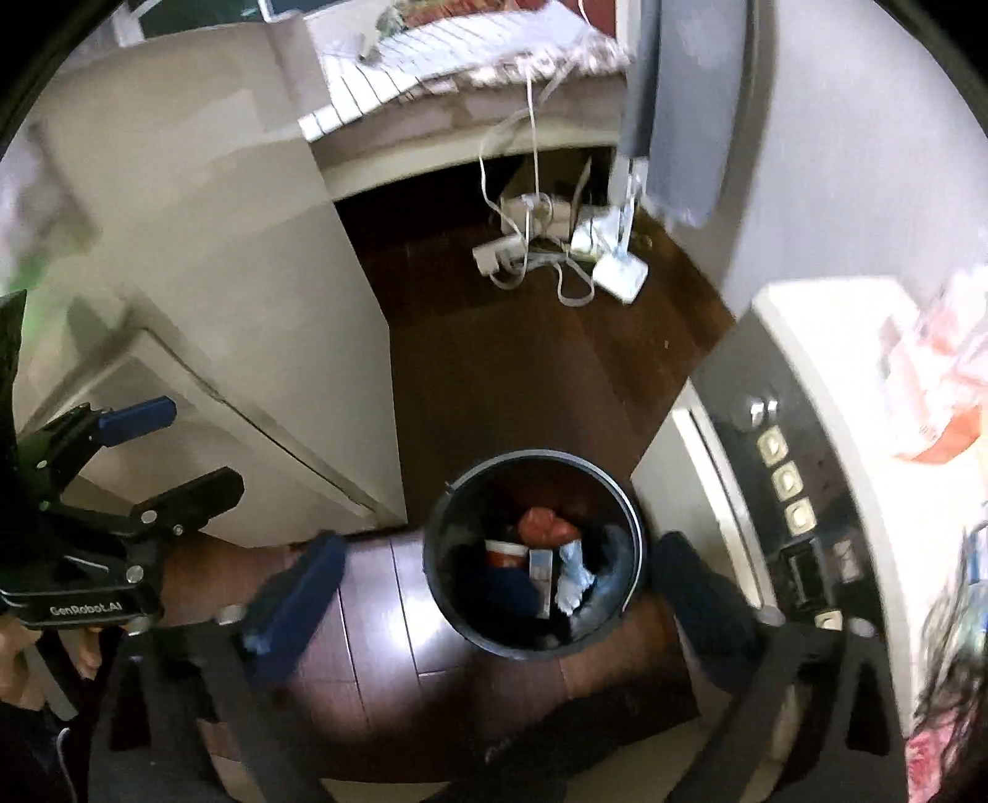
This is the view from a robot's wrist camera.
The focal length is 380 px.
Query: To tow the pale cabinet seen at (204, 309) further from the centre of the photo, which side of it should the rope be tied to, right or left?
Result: left
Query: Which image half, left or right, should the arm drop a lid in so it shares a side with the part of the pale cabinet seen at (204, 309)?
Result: left
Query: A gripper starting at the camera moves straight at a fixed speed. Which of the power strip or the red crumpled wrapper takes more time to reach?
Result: the power strip
